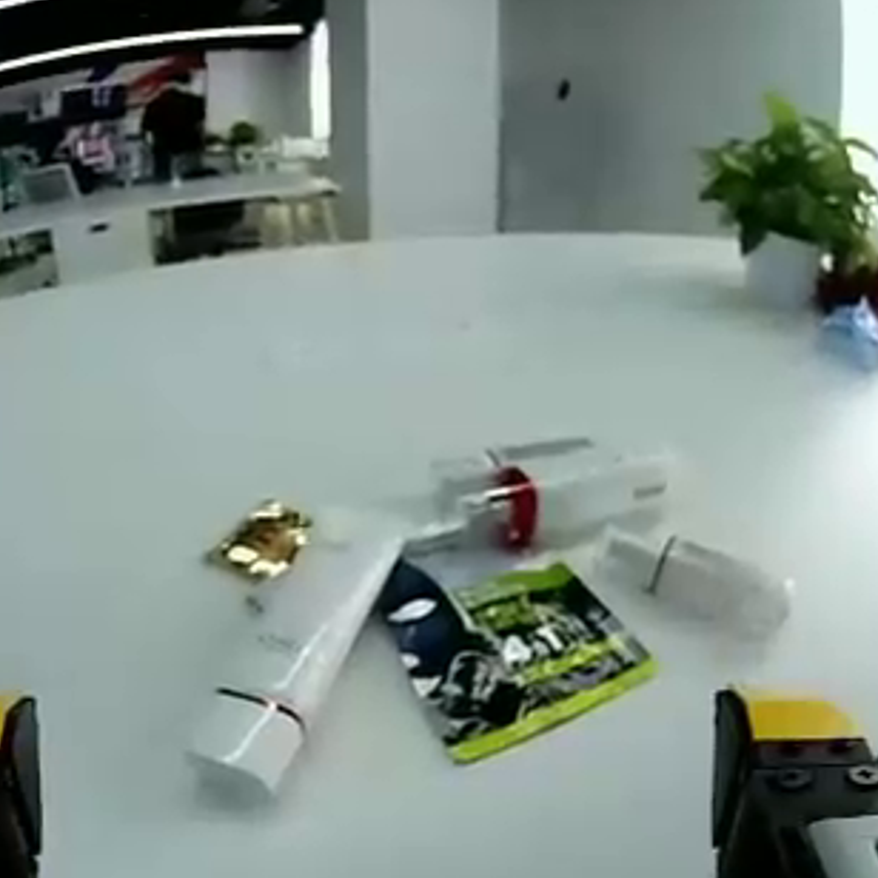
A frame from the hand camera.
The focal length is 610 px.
> Does the small white tube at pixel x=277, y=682 exceed the width that fits between gripper fingers opened to 80 millimetres?
no
> Imagine someone sliding the gold wrapper over to the potted plant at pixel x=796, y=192. Right or left, in the image?
right
> Relative to the small white tube, is the potted plant on the left or the right in the image?
right
> Would getting the small white tube to the potted plant involve moving it closer to the camera or farther from the camera?
farther
> compared to the gold wrapper, is the potted plant farther from or closer to the camera?
farther
> To be placed on the small white tube, does the gold wrapper have to go down or up in the frame?
down
